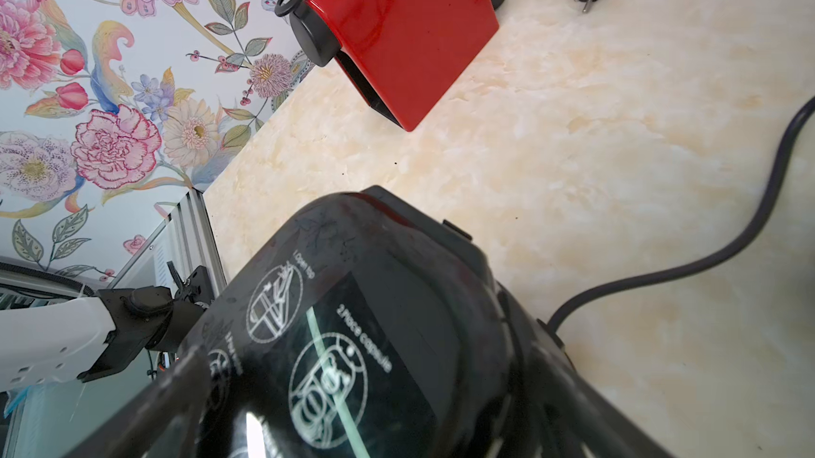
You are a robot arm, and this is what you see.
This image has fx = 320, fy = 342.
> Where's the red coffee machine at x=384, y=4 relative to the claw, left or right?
Right
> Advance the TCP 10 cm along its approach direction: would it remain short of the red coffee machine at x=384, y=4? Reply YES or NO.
YES
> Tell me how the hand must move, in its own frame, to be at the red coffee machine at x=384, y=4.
1.6 cm right, then 9.9 cm up, then 31.8 cm forward
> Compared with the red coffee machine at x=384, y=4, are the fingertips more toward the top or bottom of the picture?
Bottom
